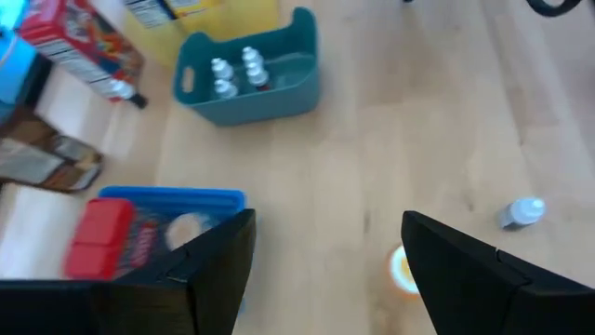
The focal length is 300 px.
For the fingers to line up with the small white-capped bottle at (522, 214), the hand should shift 14.7 centimetres right.
Getting the fingertips onto the red carton at (65, 28) requires moving 26.2 centimetres left, 8.9 centimetres up and 25.3 centimetres forward.
The gripper's remaining advance to be level with the small white-capped bottle at (522, 214) is 9.3 centimetres.
